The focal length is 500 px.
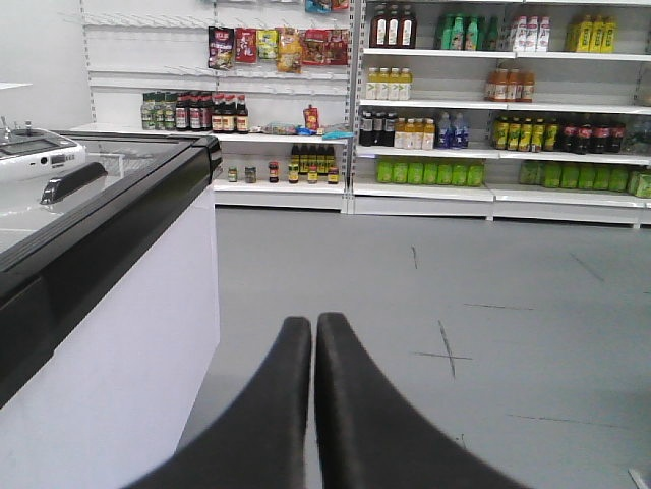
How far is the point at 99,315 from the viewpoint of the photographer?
578mm

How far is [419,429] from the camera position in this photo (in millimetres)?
75

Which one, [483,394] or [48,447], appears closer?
[48,447]

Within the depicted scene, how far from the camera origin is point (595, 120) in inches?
126.79

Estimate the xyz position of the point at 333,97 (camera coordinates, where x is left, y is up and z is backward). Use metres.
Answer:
(-0.130, 0.846, -3.363)

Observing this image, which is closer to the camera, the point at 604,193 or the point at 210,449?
the point at 210,449

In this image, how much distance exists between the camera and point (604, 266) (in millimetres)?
2531

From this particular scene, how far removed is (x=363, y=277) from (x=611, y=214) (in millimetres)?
1803

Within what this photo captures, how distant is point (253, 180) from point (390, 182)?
0.900m

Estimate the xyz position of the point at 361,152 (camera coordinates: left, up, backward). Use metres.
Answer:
(-0.302, 0.452, -3.173)

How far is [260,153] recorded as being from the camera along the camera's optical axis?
3.454 metres

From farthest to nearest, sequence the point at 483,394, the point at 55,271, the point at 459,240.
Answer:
the point at 459,240, the point at 483,394, the point at 55,271

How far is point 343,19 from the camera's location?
10.473 ft

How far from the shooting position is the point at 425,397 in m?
1.543

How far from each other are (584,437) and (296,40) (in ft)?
8.772

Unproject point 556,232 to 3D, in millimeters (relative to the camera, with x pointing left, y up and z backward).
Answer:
(-1431, -52, -2981)

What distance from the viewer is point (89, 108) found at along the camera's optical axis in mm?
3468

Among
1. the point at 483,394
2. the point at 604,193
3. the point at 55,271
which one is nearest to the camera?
the point at 55,271

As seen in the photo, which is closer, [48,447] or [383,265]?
[48,447]

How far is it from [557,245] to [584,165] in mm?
759

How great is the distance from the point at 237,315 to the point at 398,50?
73.40 inches

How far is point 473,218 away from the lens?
125.44 inches

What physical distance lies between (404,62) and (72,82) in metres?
2.184
